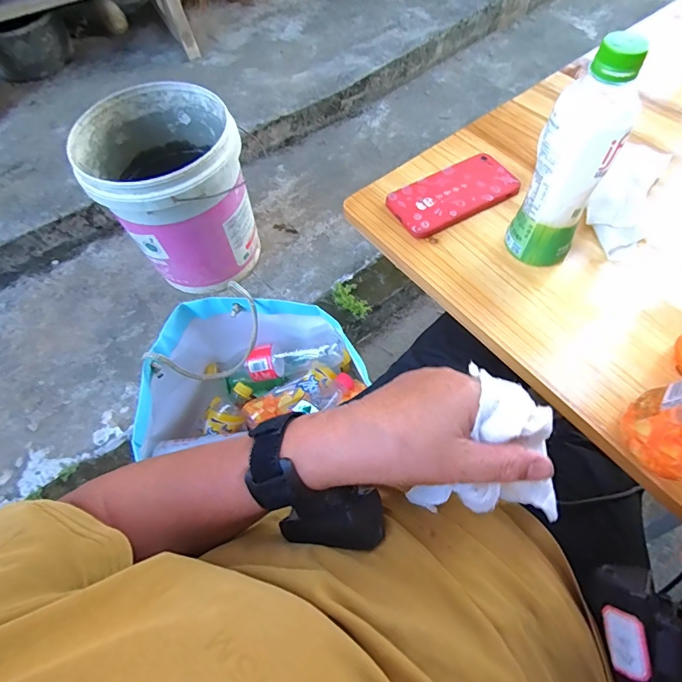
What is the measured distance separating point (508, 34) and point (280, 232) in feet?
4.02

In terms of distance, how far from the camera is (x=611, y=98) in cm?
28.8

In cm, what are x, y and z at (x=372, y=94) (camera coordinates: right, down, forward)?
(10.4, -79.4, 138.1)

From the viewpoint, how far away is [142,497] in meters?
0.28

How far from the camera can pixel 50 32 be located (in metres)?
1.35

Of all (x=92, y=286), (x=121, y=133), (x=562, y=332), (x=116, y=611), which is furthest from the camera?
(x=92, y=286)

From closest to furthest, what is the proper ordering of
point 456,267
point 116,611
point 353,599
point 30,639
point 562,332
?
point 30,639 → point 116,611 → point 353,599 → point 562,332 → point 456,267

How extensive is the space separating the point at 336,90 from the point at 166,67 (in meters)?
0.56

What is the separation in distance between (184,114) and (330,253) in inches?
17.51

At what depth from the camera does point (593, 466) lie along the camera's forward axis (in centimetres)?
51.0

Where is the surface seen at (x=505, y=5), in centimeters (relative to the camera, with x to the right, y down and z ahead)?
(59.2, -120.6, 152.2)

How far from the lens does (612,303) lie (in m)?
0.39

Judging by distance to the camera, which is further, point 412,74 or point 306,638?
point 412,74

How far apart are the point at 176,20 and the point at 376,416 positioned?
1.58m

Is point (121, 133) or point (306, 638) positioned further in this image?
point (121, 133)

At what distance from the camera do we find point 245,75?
1.34m

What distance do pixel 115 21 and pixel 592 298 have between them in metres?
1.79

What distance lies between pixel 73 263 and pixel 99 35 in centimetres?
94.8

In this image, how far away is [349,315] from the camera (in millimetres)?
970

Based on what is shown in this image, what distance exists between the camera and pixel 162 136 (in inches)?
39.25

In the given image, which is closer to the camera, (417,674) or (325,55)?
(417,674)

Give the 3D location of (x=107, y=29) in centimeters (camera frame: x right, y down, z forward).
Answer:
(-78.6, -105.3, 147.8)

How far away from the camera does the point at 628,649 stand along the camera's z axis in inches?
9.99
